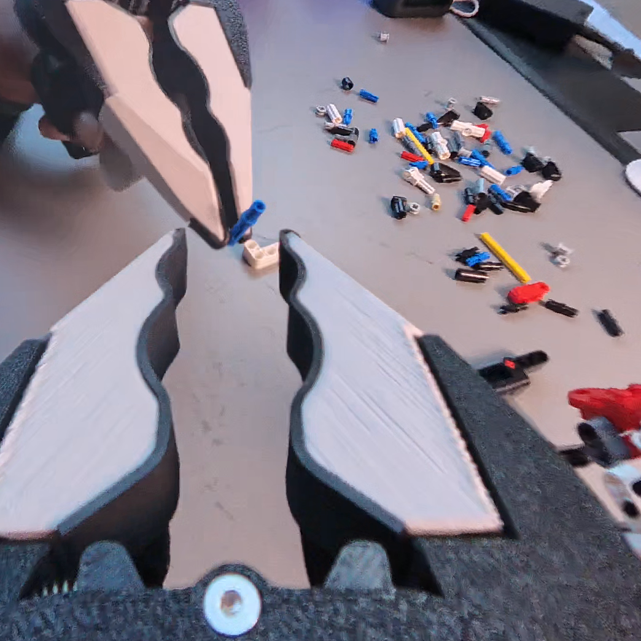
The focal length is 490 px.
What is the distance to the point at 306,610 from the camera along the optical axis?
5.4cm

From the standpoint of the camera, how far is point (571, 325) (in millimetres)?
309

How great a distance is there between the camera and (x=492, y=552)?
67 mm

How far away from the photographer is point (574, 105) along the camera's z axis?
473 mm

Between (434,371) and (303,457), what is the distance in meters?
0.031

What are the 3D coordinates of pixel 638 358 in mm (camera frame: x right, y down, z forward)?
(168, 18, 309)

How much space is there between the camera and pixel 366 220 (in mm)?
316

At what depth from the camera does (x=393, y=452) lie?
3.04 inches

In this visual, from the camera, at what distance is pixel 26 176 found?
259 mm

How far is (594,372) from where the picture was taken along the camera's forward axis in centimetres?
29.3

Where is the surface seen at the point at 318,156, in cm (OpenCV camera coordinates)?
(-0.5, -11.5, 34.0)

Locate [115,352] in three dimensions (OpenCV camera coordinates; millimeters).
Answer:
(-38, 6, 86)

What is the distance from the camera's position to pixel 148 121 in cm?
16.2
